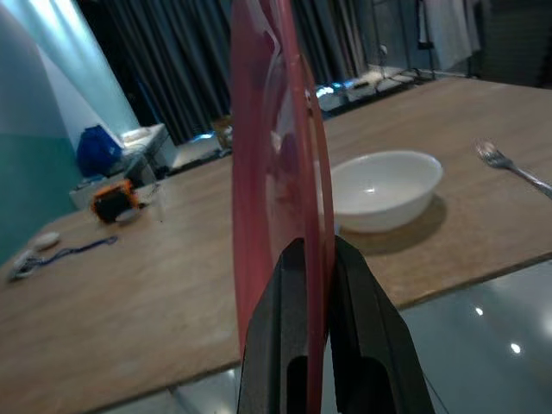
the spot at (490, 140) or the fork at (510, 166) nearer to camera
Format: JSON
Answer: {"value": "fork at (510, 166)"}
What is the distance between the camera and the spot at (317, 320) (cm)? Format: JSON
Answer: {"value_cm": 7}
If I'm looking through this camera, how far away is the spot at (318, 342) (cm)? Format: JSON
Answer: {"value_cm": 7}
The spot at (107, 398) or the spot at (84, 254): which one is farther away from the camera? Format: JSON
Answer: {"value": "spot at (84, 254)"}
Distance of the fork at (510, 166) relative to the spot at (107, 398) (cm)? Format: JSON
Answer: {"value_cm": 48}
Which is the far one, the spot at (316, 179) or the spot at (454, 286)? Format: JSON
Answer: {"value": "spot at (454, 286)"}
